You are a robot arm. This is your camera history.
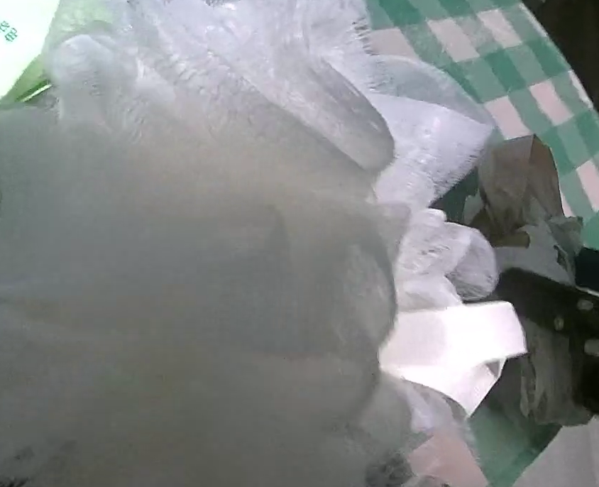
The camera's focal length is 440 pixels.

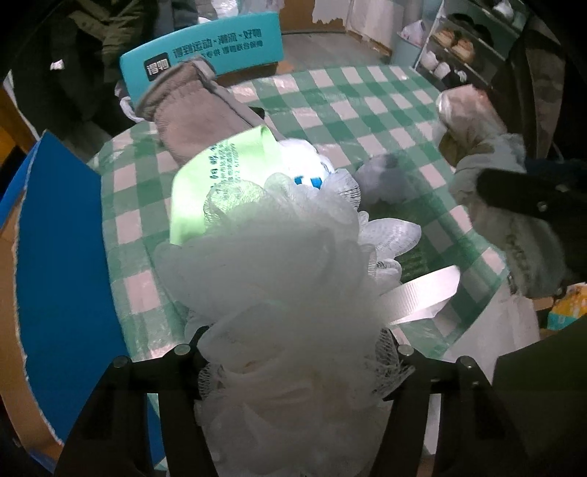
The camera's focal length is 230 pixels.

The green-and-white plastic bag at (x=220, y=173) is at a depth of 12.3 centimetres.
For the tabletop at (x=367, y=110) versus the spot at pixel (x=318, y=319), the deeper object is the tabletop at (x=367, y=110).
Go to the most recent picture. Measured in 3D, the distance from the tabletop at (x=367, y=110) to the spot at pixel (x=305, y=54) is 109.4 centimetres.
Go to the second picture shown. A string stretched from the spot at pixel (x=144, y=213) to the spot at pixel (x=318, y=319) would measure 20.6 centimetres.
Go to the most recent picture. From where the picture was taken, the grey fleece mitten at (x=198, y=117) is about 15.5 centimetres away.
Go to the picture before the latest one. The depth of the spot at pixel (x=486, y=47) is 27.7 centimetres.
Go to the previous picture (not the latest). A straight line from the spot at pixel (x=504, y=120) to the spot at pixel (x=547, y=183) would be 10.0 centimetres long.
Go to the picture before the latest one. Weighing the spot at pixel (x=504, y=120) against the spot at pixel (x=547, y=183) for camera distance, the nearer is the spot at pixel (x=547, y=183).
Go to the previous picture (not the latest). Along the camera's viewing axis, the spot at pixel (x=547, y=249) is 16.1 centimetres out.
